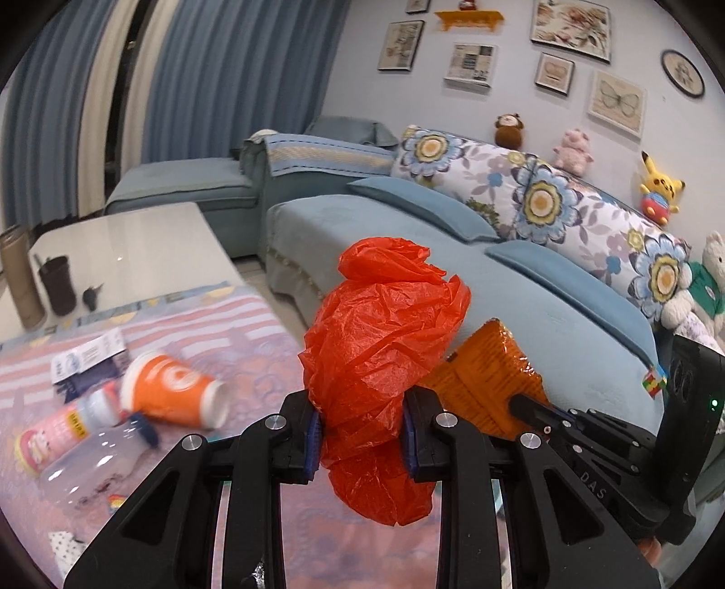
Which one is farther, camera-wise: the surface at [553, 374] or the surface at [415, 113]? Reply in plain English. The surface at [415, 113], by depth.
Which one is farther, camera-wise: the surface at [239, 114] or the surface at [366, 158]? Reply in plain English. The surface at [239, 114], by depth.
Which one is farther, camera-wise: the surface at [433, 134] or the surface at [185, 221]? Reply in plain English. The surface at [433, 134], by depth.
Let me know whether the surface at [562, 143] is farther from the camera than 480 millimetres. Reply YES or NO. YES
